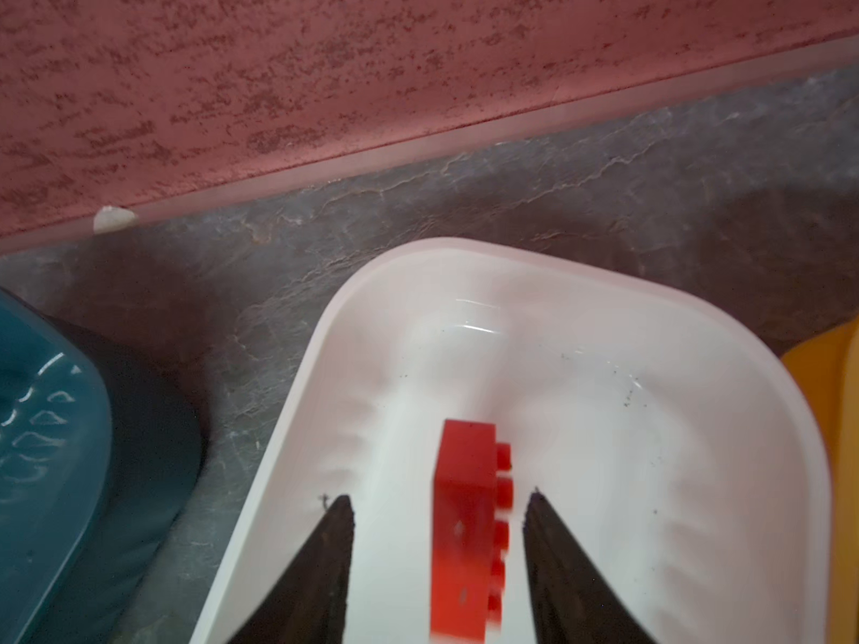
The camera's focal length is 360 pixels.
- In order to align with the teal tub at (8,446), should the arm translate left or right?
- Left, no doubt.
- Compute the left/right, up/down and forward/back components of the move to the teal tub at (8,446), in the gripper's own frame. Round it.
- Move the gripper 26 centimetres to the left, 8 centimetres down and 10 centimetres forward.
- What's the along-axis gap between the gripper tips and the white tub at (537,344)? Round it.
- Approx. 9 centimetres.
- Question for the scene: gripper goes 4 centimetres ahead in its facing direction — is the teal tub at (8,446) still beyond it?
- yes
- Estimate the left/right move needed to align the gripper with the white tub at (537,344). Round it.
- I'd say 5 centimetres to the right.
